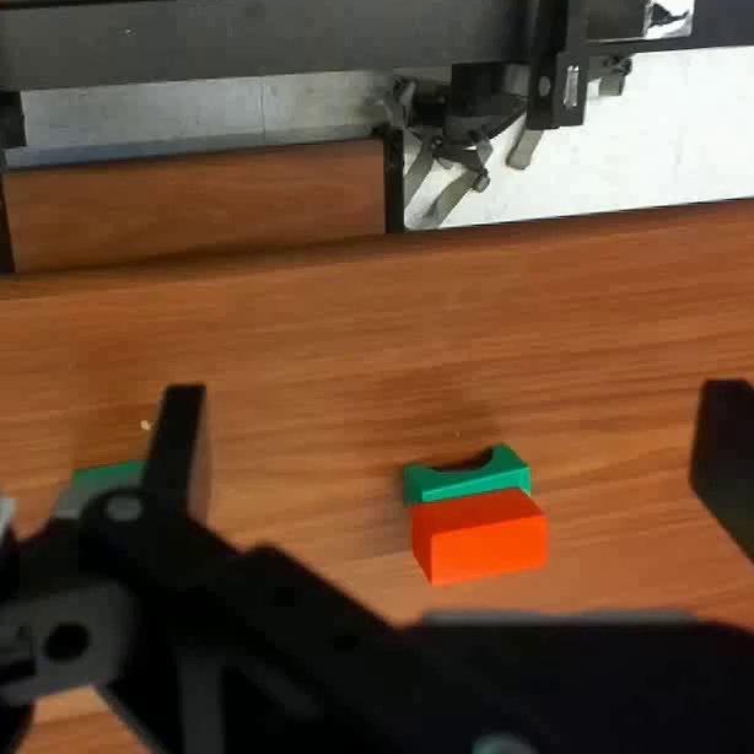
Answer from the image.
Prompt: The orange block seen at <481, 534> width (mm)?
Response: 39 mm.

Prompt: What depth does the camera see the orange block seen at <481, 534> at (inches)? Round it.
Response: 18 in.

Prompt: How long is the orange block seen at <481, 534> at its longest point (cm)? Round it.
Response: 7 cm.

